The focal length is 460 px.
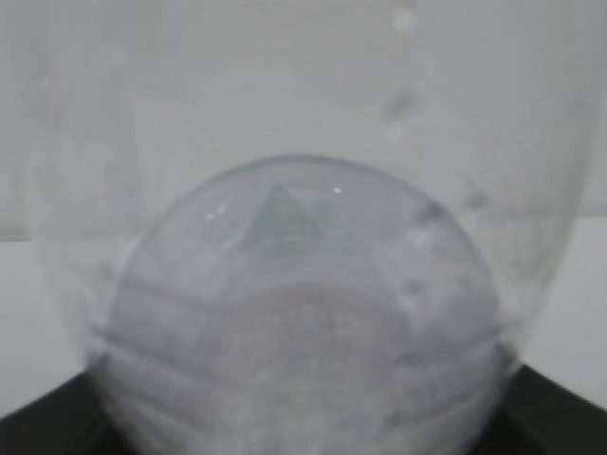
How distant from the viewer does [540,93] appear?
350mm

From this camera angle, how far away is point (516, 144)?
0.348m

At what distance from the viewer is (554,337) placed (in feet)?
0.835

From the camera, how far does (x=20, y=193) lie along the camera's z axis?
0.333m

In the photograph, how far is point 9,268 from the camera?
1.023 feet

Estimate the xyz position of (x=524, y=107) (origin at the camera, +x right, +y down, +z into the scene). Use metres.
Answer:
(0.163, -0.076, 0.349)

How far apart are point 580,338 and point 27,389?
11.34 inches

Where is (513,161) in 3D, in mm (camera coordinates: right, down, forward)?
(154, -36, 348)

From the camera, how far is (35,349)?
10.03 inches

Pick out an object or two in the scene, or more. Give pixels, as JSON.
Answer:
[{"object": "bottle", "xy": [303, 285]}]

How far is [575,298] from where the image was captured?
0.919 ft

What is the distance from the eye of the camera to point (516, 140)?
1.143 feet
